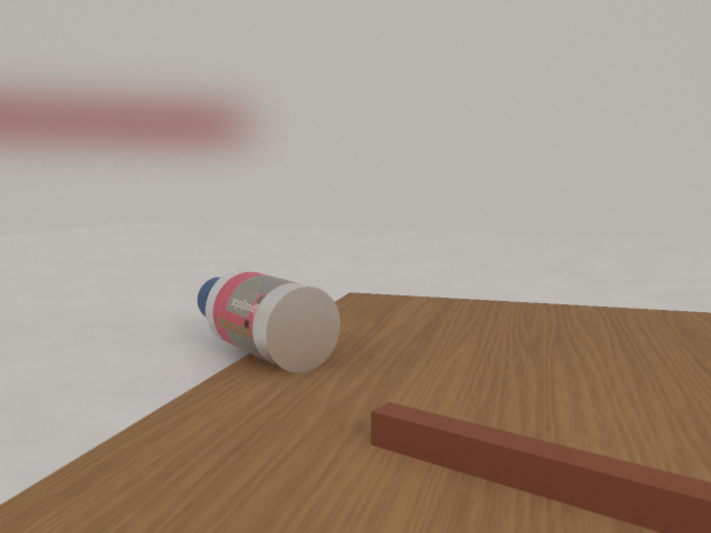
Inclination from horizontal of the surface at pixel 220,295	61 deg
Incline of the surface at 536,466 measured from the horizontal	90 deg
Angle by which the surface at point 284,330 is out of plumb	0 deg
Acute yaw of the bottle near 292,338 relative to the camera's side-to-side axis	53 deg
